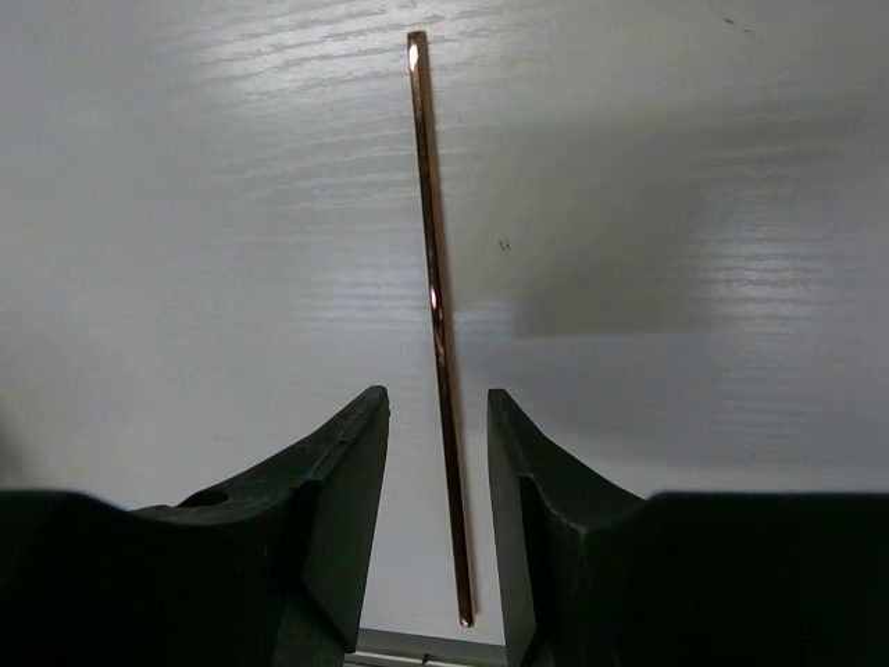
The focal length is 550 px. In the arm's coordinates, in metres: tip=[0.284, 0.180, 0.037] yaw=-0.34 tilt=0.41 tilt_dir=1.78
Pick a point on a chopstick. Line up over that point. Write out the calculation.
Chopstick: at (438, 307)
Spot straight below the gripper: (457, 350)
Gap right in the image ≈ -0.005 m
Gap up in the image ≈ 0.015 m
Image right, in the arm's axes = (cos(yaw), sin(yaw)) = (cos(-0.34), sin(-0.34)) = (0.943, -0.333)
Image up, in the arm's axes = (-sin(yaw), cos(yaw)) = (0.333, 0.943)
Move = gap right × image right + gap up × image up = -0.005 × (0.943, -0.333) + 0.015 × (0.333, 0.943) = (0.000, 0.016) m
New position = tip + move = (0.284, 0.180) + (0.000, 0.016) = (0.284, 0.196) m
Length of the move = √(0.000² + 0.016²) = 0.016 m
Lined up to begin with (within 0.02 m)? 0.016 < 0.02, so yes
